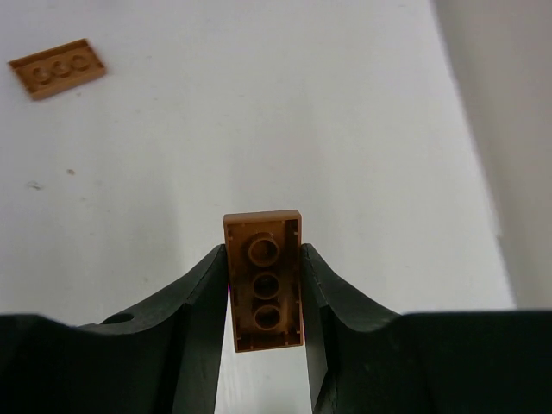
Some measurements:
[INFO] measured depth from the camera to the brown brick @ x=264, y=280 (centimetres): 14.3
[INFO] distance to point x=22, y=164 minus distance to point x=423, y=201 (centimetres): -15.0
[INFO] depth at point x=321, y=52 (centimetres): 40.0
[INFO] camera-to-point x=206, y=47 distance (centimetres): 34.4
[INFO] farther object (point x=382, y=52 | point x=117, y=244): point x=382, y=52
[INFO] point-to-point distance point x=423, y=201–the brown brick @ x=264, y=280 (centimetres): 32.8
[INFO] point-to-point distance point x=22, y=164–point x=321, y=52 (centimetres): 32.2
